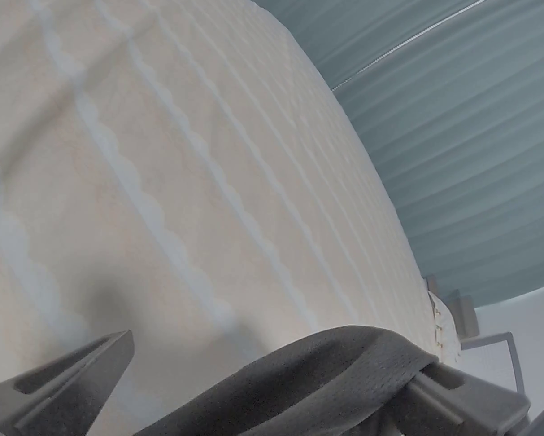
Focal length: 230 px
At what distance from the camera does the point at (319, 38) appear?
1099 millimetres.
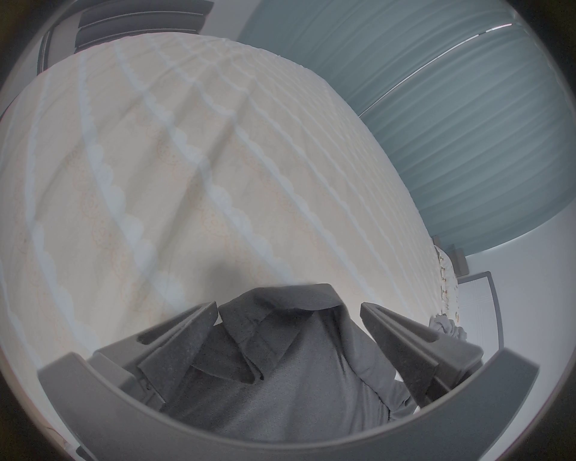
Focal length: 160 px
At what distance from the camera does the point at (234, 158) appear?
147 millimetres.
